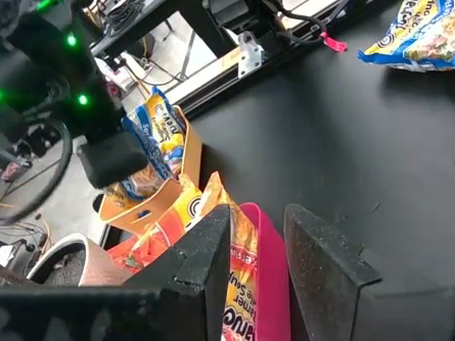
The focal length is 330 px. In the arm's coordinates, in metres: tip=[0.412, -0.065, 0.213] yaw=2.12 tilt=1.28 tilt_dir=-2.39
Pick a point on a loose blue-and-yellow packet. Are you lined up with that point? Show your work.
Loose blue-and-yellow packet: pixel (439, 19)
Spot straight below the gripper: below the picture
Offset right in the picture ~ 0.167 m
Offset up in the picture ~ 0.307 m
Picture right, in the arm's axes = (cos(yaw), sin(yaw)) = (cos(2.12), sin(2.12)) = (-0.522, 0.853)
Picture up, in the arm's axes = (-sin(yaw), cos(yaw)) = (-0.853, -0.522)
Move = offset right * picture right + offset up * picture up = 0.167 * (-0.522, 0.853) + 0.307 * (-0.853, -0.522) = (-0.349, -0.018) m
Goal = tip + move = (0.412, -0.065) + (-0.349, -0.018) = (0.063, -0.083) m
Length of the move = sqrt((-0.349)**2 + (-0.018)**2) = 0.349 m
Lined up (within 0.02 m)? 0.349 >= 0.02, so no
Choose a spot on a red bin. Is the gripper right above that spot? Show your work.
Red bin: pixel (263, 270)
Spot straight below the gripper: below the picture
Offset right in the picture ~ -0.081 m
Offset up in the picture ~ 0.086 m
Picture right, in the arm's axes = (cos(yaw), sin(yaw)) = (cos(2.12), sin(2.12)) = (-0.522, 0.853)
Picture up, in the arm's axes = (-sin(yaw), cos(yaw)) = (-0.853, -0.522)
Move = offset right * picture right + offset up * picture up = -0.081 * (-0.522, 0.853) + 0.086 * (-0.853, -0.522) = (-0.031, -0.114) m
Goal = tip + move = (0.412, -0.065) + (-0.031, -0.114) = (0.381, -0.179) m
Length of the move = sqrt((-0.031)**2 + (-0.114)**2) = 0.118 m
Lined up (within 0.02 m)? 0.118 >= 0.02, so no
